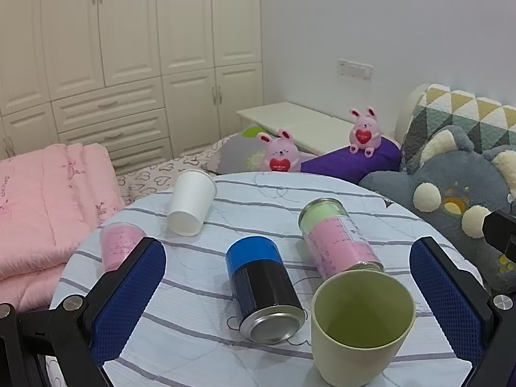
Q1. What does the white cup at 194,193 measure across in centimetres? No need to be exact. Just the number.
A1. 6

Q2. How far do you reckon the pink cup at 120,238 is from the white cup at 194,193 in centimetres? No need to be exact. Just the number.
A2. 14

